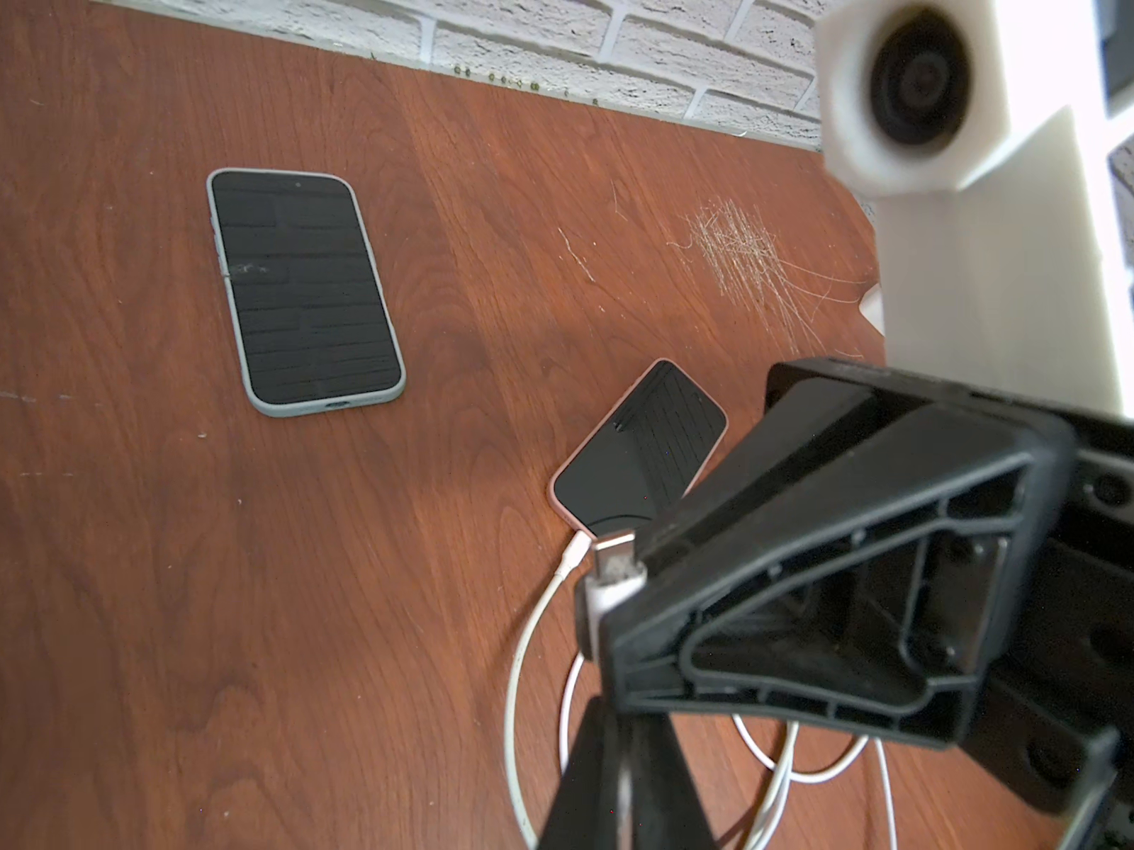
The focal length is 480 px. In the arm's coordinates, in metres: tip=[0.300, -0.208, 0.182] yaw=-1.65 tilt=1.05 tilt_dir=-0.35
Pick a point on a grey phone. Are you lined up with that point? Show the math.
Grey phone: pixel (305, 290)
Where the gripper would land, going straight down: (630, 703)
Error right in the picture ≈ -0.128 m
Error up in the picture ≈ 0.196 m
Picture right, in the arm's axes = (cos(yaw), sin(yaw)) = (cos(-1.65), sin(-1.65)) = (-0.079, -0.997)
Picture up, in the arm's axes = (-sin(yaw), cos(yaw)) = (0.997, -0.079)
Move = error right × picture right + error up × picture up = -0.128 × (-0.079, -0.997) + 0.196 × (0.997, -0.079) = (0.206, 0.112) m
New position = tip + move = (0.300, -0.208) + (0.206, 0.112) = (0.506, -0.096) m
Length of the move = √(0.206² + 0.112²) = 0.234 m
Lined up (within 0.02 m)? 0.234 ≥ 0.02, so no
